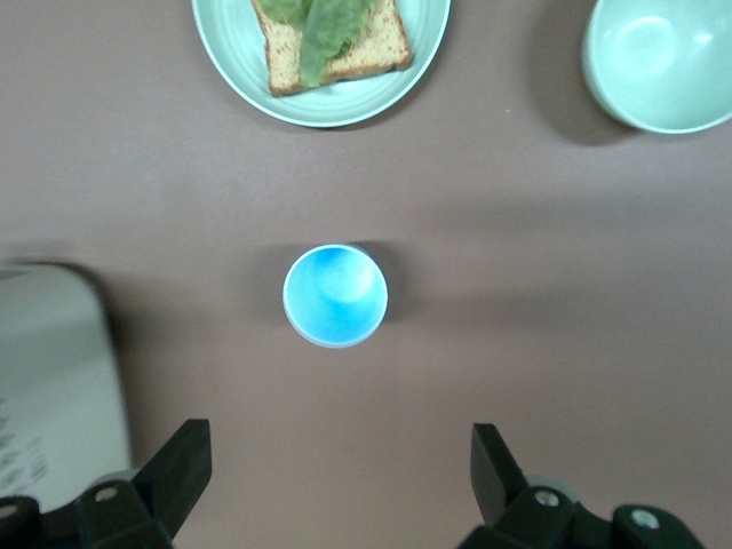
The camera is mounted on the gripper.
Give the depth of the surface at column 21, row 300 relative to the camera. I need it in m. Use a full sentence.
The estimated depth of the surface at column 21, row 300 from the camera is 0.329 m.

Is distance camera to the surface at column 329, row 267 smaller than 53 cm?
yes

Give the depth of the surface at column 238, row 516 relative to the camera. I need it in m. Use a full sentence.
The range from the camera to the surface at column 238, row 516 is 0.466 m.

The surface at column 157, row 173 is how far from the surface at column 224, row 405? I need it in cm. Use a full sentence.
The surface at column 157, row 173 lies at a distance from the surface at column 224, row 405 of about 22.9 cm.

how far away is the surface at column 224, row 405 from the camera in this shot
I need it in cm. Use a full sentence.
The estimated depth of the surface at column 224, row 405 from the camera is 43.9 cm.

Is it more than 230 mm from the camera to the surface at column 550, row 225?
yes

